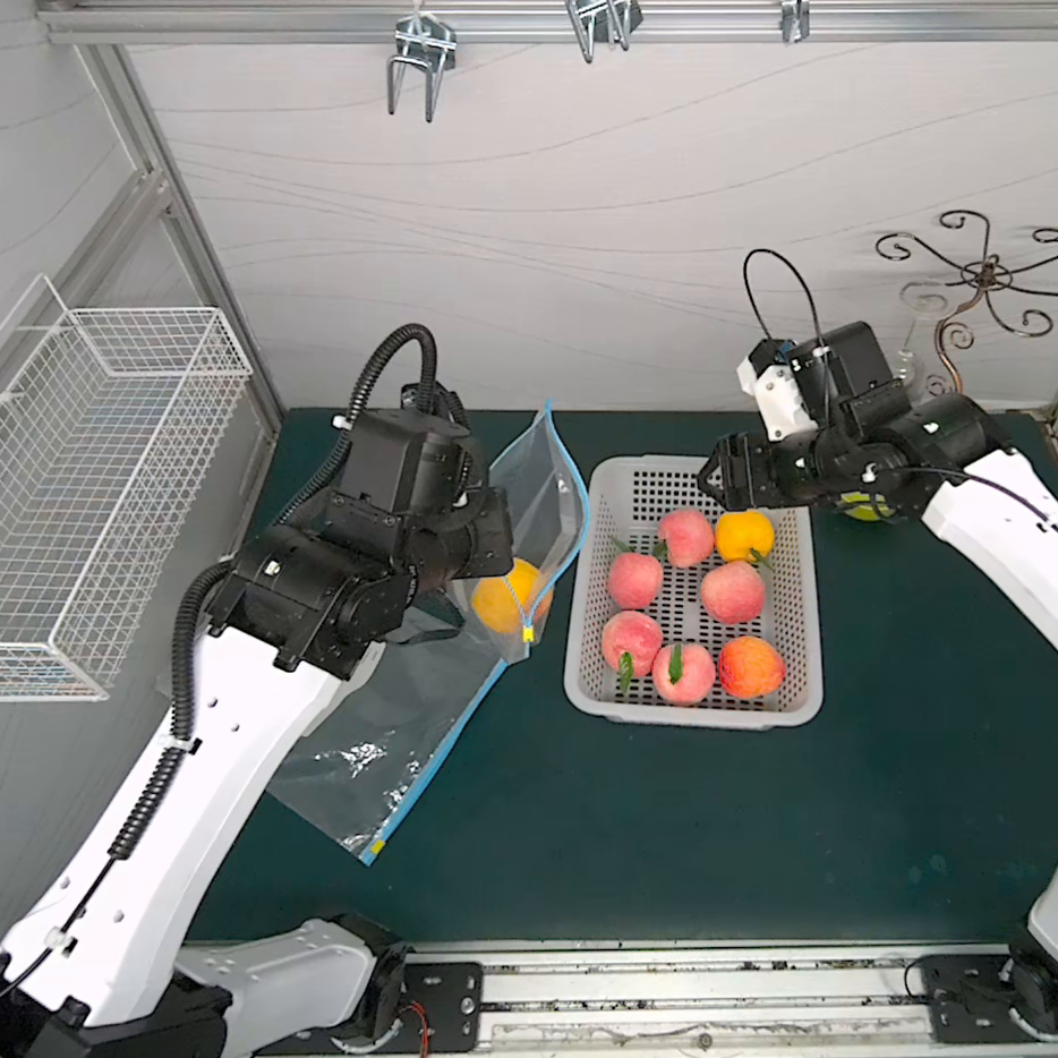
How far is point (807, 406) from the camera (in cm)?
63.2
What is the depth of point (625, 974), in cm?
77.8
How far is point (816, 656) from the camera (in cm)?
86.9
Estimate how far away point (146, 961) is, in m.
0.391
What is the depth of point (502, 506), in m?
0.605
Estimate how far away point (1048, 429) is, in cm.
124.4
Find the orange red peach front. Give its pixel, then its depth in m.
(750, 667), 0.903 m
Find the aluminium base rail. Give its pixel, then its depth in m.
(767, 995), 0.765 m
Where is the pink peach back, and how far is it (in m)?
(687, 536), 1.016 m
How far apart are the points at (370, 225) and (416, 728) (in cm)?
61.1
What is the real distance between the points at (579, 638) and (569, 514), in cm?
16.6
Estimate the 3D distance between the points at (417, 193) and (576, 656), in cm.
58.5
